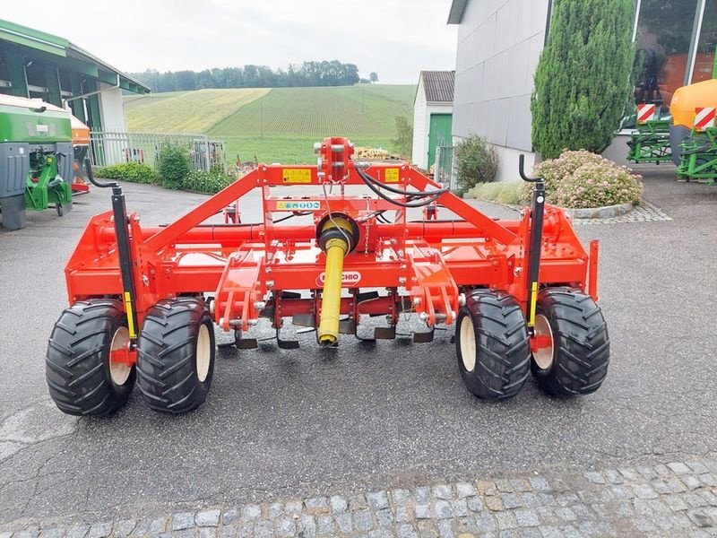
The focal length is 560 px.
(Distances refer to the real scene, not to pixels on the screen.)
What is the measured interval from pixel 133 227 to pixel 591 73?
10.5 m

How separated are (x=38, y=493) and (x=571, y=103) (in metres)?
11.2

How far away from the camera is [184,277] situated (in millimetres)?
3572

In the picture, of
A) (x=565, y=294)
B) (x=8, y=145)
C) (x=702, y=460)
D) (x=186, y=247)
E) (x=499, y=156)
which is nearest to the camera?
(x=702, y=460)

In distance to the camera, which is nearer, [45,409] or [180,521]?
[180,521]

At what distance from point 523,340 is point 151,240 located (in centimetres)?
236

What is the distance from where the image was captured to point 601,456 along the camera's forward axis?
2.97m

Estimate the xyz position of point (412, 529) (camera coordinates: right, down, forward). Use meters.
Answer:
(0.24, 1.16, 2.48)

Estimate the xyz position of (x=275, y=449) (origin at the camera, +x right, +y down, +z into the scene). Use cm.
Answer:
(-46, 99, 306)

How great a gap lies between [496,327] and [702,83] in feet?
33.5

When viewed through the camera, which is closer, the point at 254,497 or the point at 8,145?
the point at 254,497

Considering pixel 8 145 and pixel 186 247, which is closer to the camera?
pixel 186 247

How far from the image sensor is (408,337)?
464 cm

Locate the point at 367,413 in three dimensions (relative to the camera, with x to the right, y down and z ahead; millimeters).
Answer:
(58, 895, 3432)

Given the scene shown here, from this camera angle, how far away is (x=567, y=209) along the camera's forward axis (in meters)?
9.41

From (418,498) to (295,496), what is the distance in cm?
60

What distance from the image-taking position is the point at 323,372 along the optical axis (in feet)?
13.1

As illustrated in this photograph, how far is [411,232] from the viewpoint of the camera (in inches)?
174

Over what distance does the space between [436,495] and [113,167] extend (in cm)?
1886

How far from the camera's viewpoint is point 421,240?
442 cm

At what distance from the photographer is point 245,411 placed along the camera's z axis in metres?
3.46

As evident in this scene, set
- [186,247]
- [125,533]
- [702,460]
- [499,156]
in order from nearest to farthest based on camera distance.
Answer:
[125,533], [702,460], [186,247], [499,156]

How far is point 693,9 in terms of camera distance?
41.4ft
